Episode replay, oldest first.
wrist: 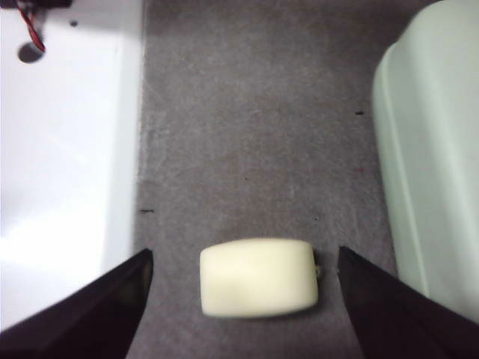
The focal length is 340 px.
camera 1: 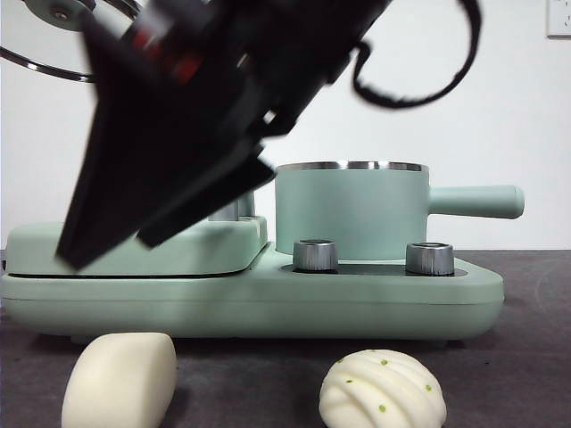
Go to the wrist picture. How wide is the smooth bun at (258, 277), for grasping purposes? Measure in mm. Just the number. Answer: 37
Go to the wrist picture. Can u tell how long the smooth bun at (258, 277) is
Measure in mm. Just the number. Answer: 61
